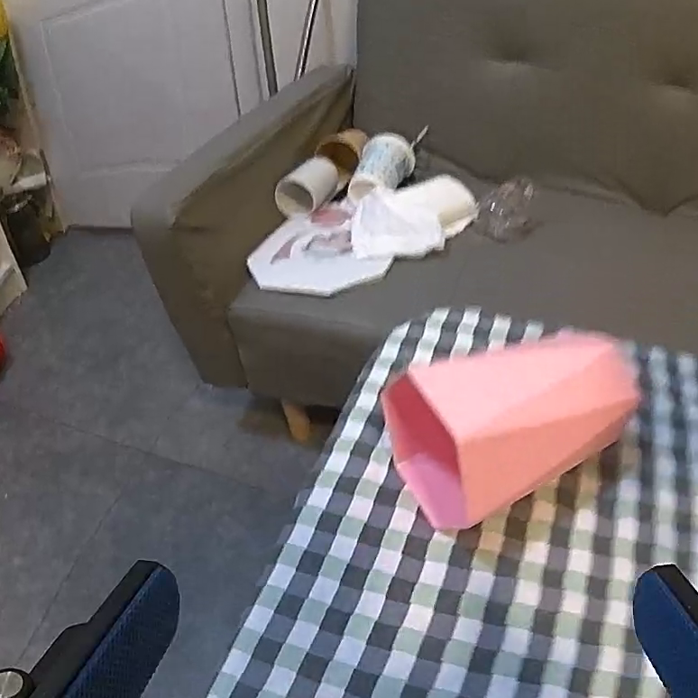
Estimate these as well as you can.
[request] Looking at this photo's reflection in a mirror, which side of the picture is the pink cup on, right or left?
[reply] Left.
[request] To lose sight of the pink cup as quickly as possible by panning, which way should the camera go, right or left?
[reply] Left.
